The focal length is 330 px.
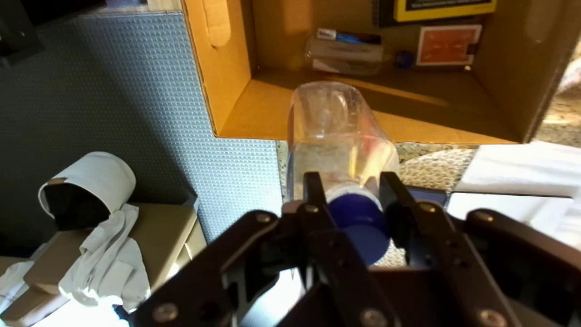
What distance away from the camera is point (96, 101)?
1751mm

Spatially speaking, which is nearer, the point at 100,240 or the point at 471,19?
the point at 471,19

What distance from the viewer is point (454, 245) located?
0.322ft

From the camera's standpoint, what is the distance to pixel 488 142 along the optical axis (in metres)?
0.392

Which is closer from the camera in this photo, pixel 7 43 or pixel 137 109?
pixel 7 43

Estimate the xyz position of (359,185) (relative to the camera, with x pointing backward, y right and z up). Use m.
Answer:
(-0.170, 0.034, -0.011)

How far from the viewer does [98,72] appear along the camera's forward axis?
1.644 m

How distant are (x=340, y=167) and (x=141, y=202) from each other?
2232 millimetres

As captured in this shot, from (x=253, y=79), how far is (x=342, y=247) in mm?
521

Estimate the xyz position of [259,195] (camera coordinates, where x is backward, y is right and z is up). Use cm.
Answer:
(-197.6, -19.8, -18.5)

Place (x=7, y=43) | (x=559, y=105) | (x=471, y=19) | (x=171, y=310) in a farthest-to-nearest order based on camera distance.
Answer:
(x=7, y=43) → (x=559, y=105) → (x=471, y=19) → (x=171, y=310)

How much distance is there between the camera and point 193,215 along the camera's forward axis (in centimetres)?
206.7

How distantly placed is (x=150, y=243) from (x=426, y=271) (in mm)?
2002

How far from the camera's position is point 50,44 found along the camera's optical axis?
62.71 inches

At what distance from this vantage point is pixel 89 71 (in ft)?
5.415

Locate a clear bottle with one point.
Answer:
[333, 131]

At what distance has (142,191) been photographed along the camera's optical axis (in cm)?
211.6

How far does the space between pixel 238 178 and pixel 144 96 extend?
654 mm
